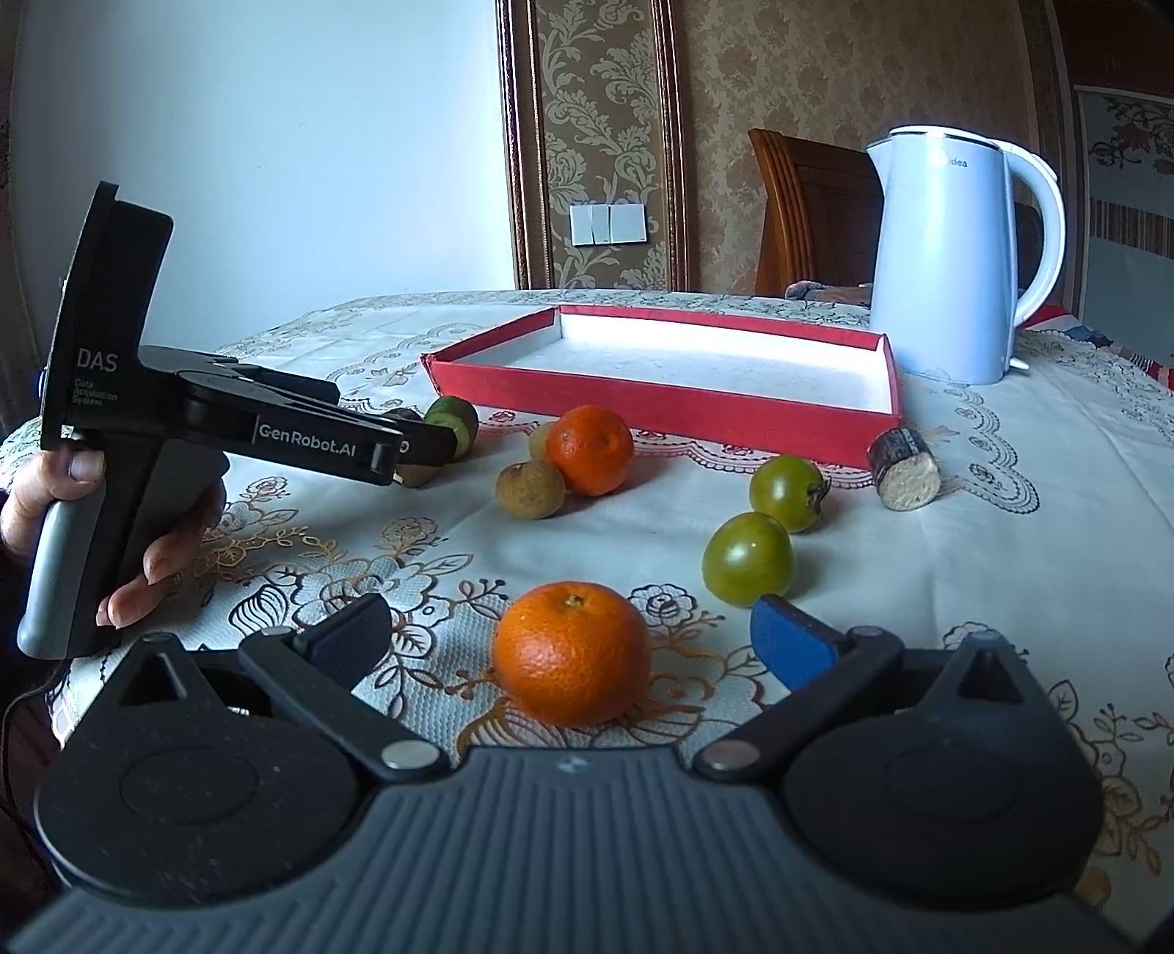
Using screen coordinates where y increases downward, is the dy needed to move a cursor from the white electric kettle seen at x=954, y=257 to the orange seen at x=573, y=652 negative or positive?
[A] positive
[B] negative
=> [A]
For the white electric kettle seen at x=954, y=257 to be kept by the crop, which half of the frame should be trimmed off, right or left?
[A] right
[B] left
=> [B]
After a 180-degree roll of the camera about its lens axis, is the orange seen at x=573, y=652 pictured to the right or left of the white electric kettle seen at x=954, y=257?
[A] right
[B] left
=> [A]
